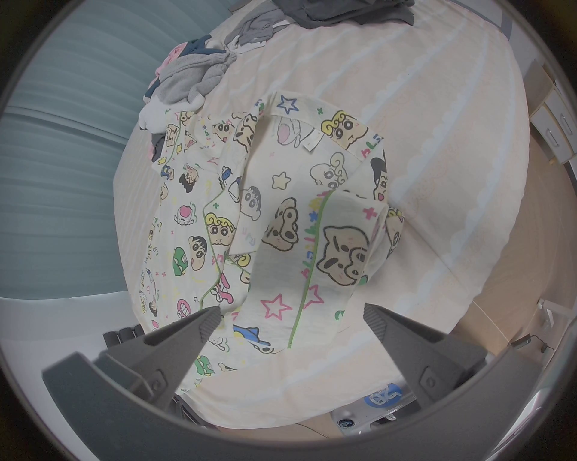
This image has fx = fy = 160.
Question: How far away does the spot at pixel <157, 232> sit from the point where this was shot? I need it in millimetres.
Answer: I'd estimate 276 mm.

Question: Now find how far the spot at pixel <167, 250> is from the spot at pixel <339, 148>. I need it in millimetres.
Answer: It comes to 314 mm.

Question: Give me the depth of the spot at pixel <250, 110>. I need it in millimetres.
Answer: About 152 mm.

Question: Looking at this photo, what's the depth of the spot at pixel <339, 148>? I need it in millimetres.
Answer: Roughly 139 mm.

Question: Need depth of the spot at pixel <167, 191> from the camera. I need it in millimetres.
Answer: Roughly 247 mm.

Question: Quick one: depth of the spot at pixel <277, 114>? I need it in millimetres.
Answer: It's roughly 168 mm from the lens.

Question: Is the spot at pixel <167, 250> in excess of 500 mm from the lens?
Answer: No

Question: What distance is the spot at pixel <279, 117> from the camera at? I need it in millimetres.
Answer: Roughly 170 mm from the viewpoint.

